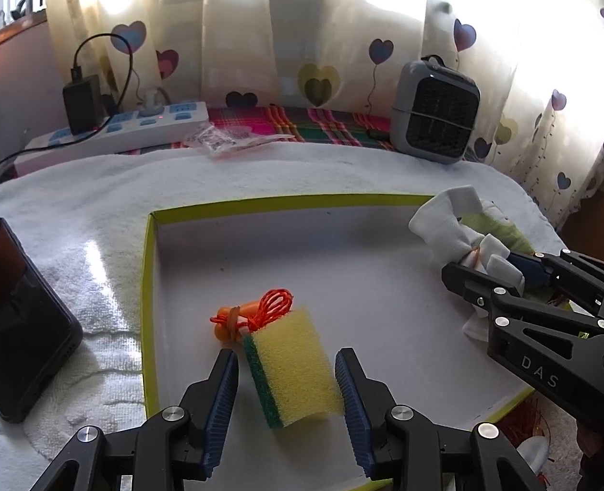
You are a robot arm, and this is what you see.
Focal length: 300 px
1. what depth is the plastic packet at pixel column 228, row 137 at
Answer in cm. Answer in a sentence.
Seen from the camera, the plastic packet at pixel column 228, row 137 lies at a depth of 26.2 cm.
2. Verify: the white tray at pixel column 372, row 290 has smaller depth from the camera than the power strip at pixel column 118, row 127. Yes or no?
yes
3. Work out whether the spot at column 256, row 378 or the grey fan heater at pixel column 437, row 113 is the more distant one. Answer in a sentence.
Ranking the spot at column 256, row 378 and the grey fan heater at pixel column 437, row 113 by depth, the farther comes out as the grey fan heater at pixel column 437, row 113.
4. Say the depth of the spot at column 161, row 449. Answer in cm. Answer in a sentence.
The spot at column 161, row 449 sits 5.4 cm from the camera.
5. Give me the range from the camera to the spot at column 329, row 342. Answer in cm. Answer in a sentence.
The spot at column 329, row 342 appears at a camera distance of 14.4 cm.
